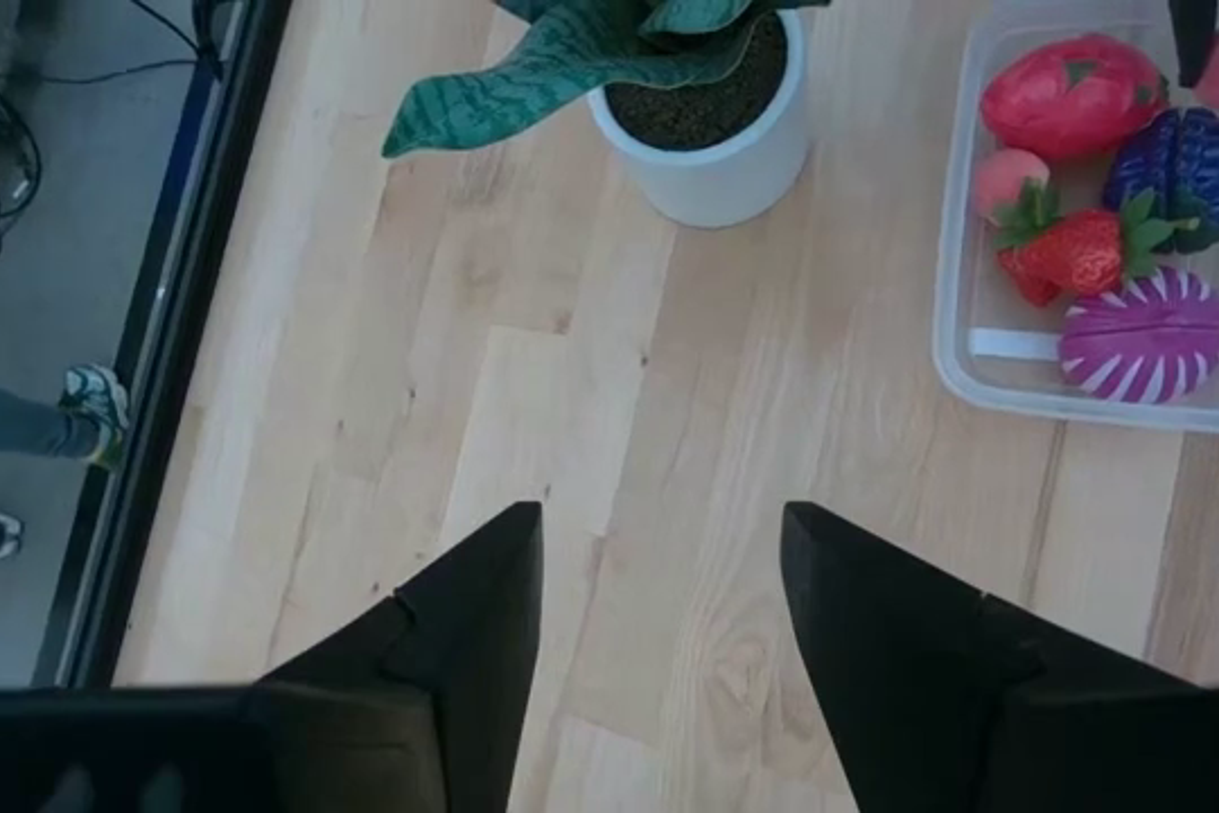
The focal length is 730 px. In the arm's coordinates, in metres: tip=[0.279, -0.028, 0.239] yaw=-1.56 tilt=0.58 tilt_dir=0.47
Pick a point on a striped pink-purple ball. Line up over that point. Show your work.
Striped pink-purple ball: at (1145, 335)
Where the gripper would land: (774, 534)
Offset right in the picture ≈ 0.145 m
Offset up in the picture ≈ 0.074 m
Picture right, in the arm's axes = (cos(yaw), sin(yaw)) = (cos(-1.56), sin(-1.56)) = (0.011, -1.000)
Picture up, in the arm's axes = (-sin(yaw), cos(yaw)) = (1.000, 0.011)
Move = offset right × picture right + offset up × picture up = 0.145 × (0.011, -1.000) + 0.074 × (1.000, 0.011) = (0.076, -0.144) m
New position = tip + move = (0.279, -0.028) + (0.076, -0.144) = (0.355, -0.172) m
Length of the move = √(0.076² + (-0.144)²) = 0.163 m
Lined up before moving (within 0.02 m)? 0.163 ≥ 0.02, so no
